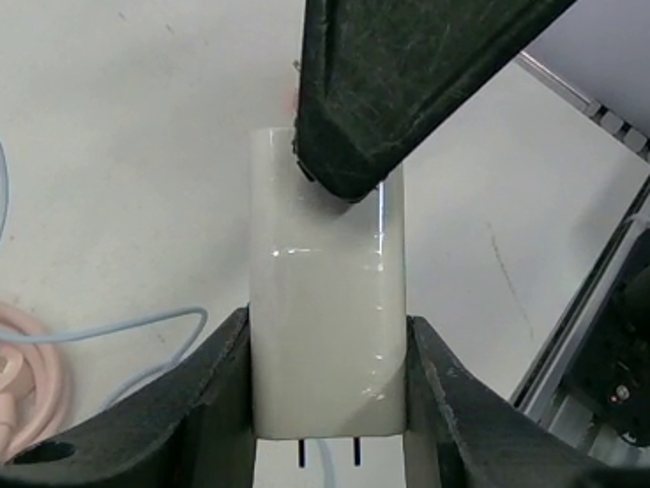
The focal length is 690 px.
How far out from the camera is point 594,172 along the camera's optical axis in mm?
612

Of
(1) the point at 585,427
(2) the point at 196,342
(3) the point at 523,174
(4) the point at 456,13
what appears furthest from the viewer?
(3) the point at 523,174

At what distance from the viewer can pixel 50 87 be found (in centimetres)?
47.6

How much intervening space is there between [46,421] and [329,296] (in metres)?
0.260

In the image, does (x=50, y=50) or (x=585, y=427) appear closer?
(x=585, y=427)

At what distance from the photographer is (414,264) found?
0.482 metres

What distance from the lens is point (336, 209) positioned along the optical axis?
0.123m

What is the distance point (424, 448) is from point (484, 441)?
2.7cm

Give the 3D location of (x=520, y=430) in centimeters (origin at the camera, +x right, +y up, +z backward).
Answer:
(2.4, -2.3, -8.5)

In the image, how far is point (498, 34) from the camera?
101 millimetres

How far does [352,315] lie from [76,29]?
46.7 centimetres

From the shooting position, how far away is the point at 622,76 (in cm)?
70.6

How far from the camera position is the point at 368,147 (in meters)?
0.105

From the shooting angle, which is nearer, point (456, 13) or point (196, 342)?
point (456, 13)

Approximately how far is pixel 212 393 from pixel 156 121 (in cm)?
41.4

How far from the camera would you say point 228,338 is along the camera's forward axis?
0.416ft

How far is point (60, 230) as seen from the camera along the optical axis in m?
0.414

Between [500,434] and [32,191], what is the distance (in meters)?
0.396

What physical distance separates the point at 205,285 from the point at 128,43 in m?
0.215

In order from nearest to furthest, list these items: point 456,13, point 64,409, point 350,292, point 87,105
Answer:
point 456,13 < point 350,292 < point 64,409 < point 87,105

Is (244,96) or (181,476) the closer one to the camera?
(181,476)

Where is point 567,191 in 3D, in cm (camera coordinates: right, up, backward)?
(20.9, 4.5, -58.2)

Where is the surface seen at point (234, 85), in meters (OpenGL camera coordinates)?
(-0.069, 0.120, -0.532)
